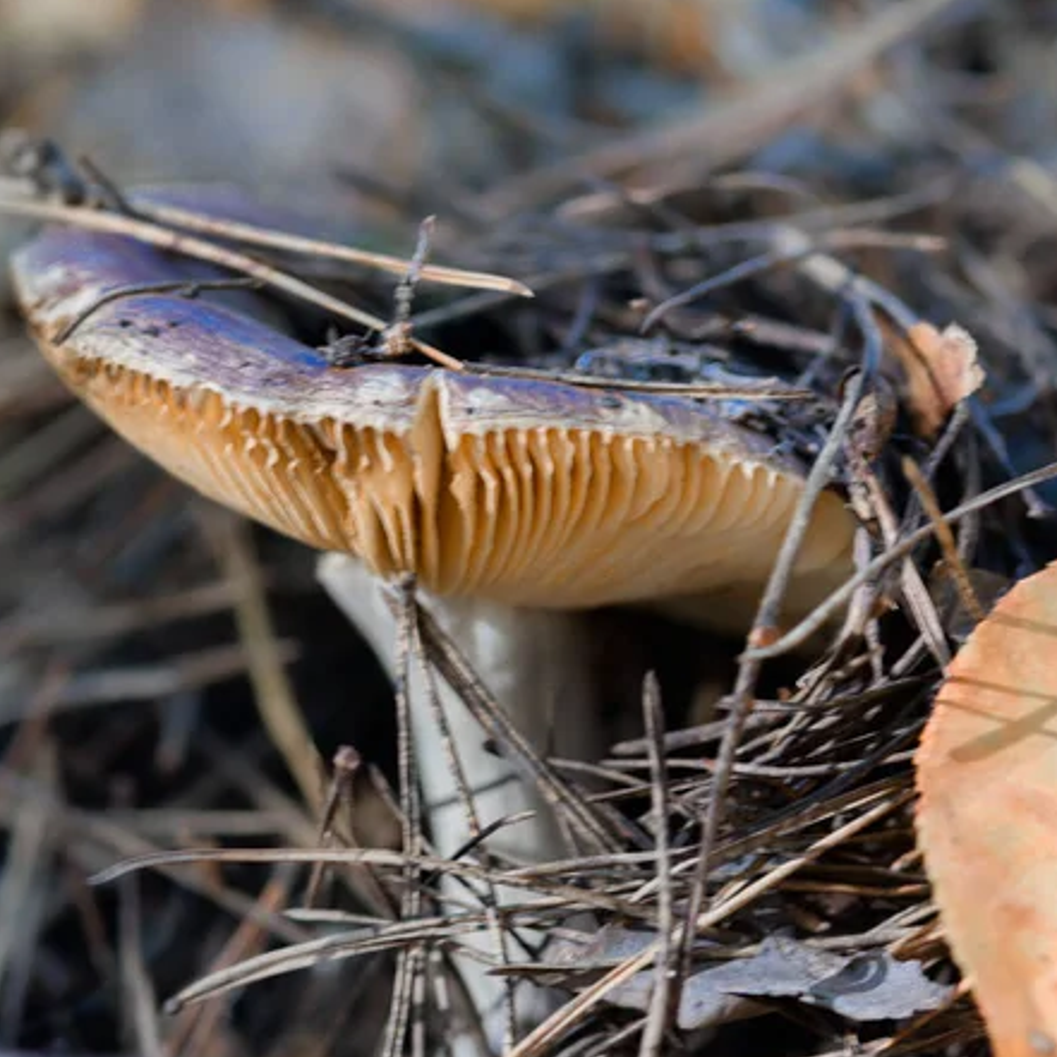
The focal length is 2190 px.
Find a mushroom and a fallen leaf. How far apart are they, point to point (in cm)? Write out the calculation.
Mushroom: at (439, 499), depth: about 17.6 cm
Fallen leaf: at (753, 979), depth: about 17.1 cm
Offset across the image: about 4.5 cm
Depth offset = 17.6 - 17.1 = 0.5 cm
Straight-line distance = sqrt(offset across the image^2 + depth offset^2) = sqrt(4.5^2 + 0.5^2) = 4.5 cm
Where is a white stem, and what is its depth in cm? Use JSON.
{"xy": [494, 784], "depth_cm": 19.4}
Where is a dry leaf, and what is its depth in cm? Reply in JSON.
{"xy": [935, 372], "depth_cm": 18.7}
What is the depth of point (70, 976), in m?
0.225
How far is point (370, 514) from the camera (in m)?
0.176
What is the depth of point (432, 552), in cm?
18.2
